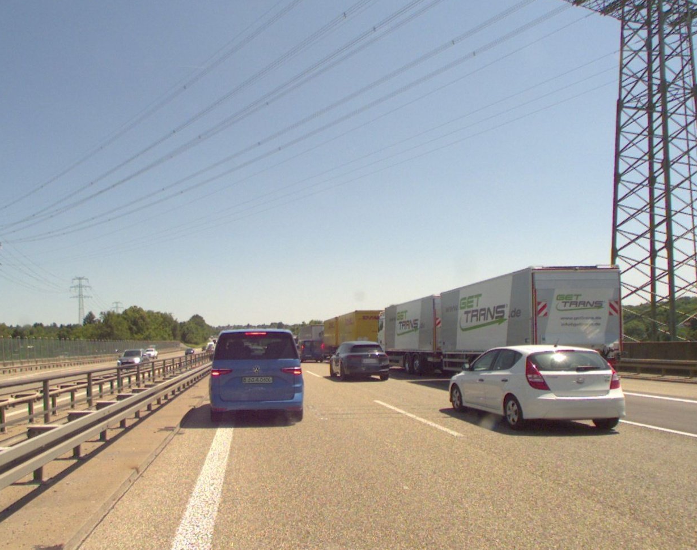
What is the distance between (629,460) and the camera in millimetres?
7538

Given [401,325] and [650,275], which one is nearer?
[401,325]

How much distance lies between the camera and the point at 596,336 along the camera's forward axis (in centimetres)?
1700

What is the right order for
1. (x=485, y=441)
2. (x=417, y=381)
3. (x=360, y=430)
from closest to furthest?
(x=485, y=441)
(x=360, y=430)
(x=417, y=381)

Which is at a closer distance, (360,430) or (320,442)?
(320,442)

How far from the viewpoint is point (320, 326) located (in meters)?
69.8

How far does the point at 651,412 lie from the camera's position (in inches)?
497

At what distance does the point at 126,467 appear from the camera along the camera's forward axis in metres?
6.01

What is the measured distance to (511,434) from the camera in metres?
9.62

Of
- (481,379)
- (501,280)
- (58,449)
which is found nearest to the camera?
(58,449)

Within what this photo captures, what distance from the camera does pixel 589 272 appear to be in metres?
17.3

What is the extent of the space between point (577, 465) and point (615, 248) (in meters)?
60.7

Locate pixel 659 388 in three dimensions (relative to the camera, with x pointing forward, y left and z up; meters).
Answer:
(19.00, -9.41, -3.63)

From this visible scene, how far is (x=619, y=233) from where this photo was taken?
2487 inches

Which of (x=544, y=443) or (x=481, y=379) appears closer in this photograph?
(x=544, y=443)

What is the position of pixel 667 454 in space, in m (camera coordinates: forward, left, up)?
(8.02, -4.13, -2.40)

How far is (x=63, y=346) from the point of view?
213 feet

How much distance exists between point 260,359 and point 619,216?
60515 mm

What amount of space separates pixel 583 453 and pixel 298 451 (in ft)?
12.7

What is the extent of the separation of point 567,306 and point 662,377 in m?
9.11

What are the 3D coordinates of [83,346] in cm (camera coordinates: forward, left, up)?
(7272, 3808, -980)

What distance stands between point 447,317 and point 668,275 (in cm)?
4326

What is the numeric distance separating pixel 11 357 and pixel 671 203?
64.7 metres
